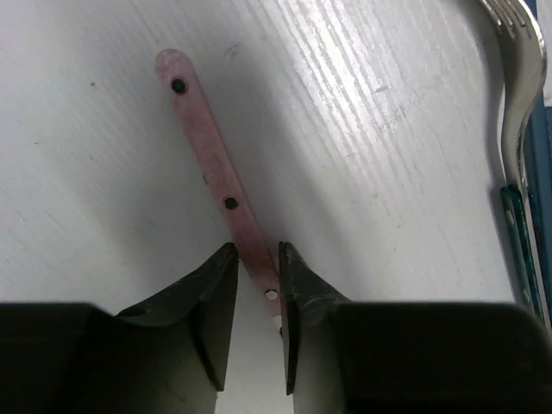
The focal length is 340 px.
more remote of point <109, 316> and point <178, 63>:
Point <178, 63>.
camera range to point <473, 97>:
124 mm.
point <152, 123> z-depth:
125 mm.
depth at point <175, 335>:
62 mm.
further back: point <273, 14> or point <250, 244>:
Point <250, 244>.
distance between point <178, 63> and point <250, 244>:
75 mm.
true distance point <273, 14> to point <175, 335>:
103 mm.
